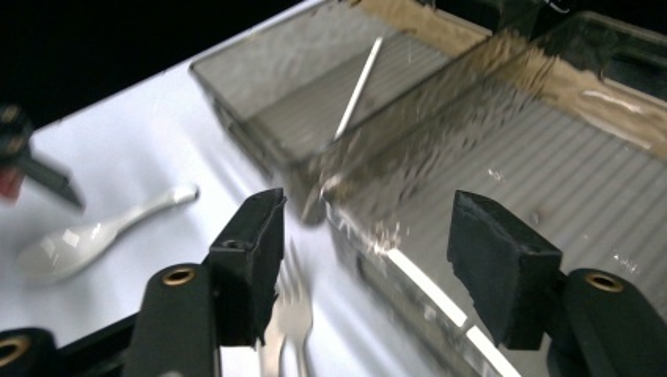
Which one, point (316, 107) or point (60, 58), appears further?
point (60, 58)

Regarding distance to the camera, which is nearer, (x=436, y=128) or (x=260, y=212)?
(x=260, y=212)

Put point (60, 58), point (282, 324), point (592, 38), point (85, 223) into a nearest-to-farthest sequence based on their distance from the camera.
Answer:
point (282, 324) < point (592, 38) < point (85, 223) < point (60, 58)

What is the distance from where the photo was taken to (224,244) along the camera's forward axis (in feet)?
0.225

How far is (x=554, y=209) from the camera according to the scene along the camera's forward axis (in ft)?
0.812

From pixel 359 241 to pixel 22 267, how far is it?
0.860 ft

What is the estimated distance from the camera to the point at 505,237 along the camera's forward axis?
7.3cm

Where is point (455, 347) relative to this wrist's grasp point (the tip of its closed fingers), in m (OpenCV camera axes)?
(0.041, 0.059, 0.027)

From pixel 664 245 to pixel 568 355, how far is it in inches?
9.26

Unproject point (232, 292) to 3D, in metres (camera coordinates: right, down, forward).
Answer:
(-0.020, 0.021, 0.068)

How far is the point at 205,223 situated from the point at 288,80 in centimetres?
16.8

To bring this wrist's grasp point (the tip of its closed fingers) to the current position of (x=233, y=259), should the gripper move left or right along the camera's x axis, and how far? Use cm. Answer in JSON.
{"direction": "left", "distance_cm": 2.8}

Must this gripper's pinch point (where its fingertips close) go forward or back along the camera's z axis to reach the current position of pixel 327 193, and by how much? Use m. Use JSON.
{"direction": "forward", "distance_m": 0.075}

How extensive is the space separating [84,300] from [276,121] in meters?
0.217

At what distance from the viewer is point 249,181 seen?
0.298 m

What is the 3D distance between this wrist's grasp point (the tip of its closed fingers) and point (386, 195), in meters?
0.134

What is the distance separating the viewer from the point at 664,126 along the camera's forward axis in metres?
0.258

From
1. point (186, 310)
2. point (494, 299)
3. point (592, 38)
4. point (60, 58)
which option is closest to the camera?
point (186, 310)

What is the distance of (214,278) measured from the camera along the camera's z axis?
2.64 inches

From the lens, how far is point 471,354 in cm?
13.4

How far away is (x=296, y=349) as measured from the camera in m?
0.211

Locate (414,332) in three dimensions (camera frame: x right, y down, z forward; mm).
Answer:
(45, 79, 188)

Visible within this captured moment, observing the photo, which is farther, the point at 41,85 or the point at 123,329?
the point at 41,85

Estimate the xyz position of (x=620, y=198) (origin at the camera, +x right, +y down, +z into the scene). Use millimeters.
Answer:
(208, 7, 246)

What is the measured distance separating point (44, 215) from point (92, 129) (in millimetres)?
109

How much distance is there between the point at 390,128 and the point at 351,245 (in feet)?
0.314

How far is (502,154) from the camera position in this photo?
0.282 m
